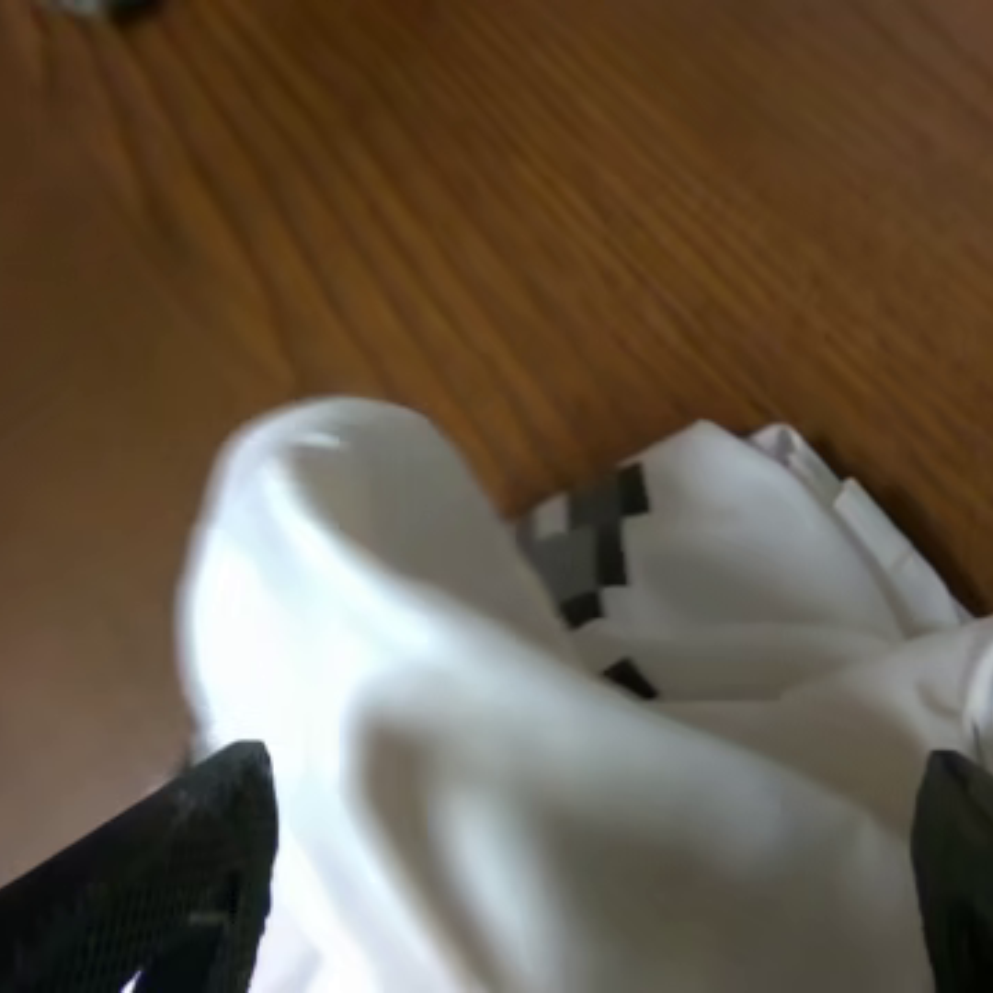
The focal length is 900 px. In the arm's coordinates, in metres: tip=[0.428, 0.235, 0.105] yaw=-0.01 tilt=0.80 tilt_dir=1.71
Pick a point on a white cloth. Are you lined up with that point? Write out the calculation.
White cloth: pixel (558, 837)
Spot straight below the gripper: (663, 824)
Offset right in the image ≈ -0.022 m
Offset up in the image ≈ -0.003 m
Image right, in the arm's axes = (cos(yaw), sin(yaw)) = (cos(-0.01), sin(-0.01)) = (1.000, -0.010)
Image up, in the arm's axes = (-sin(yaw), cos(yaw)) = (0.010, 1.000)
Move = offset right × image right + offset up × image up = -0.022 × (1.000, -0.010) + (-0.003) × (0.010, 1.000) = (-0.022, -0.003) m
Target = tip + move = (0.428, 0.235) + (-0.022, -0.003) = (0.406, 0.232) m
Distance to move = √((-0.022)² + (-0.003)²) = 0.022 m
Lined up (within 0.02 m)? 0.022 ≥ 0.02, so no
